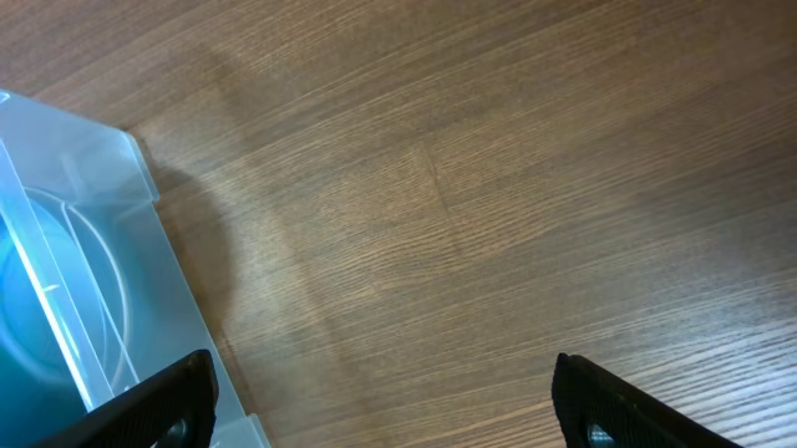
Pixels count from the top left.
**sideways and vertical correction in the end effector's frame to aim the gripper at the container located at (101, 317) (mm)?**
179 mm left, 82 mm down

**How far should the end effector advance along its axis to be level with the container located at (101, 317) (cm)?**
12.4 cm

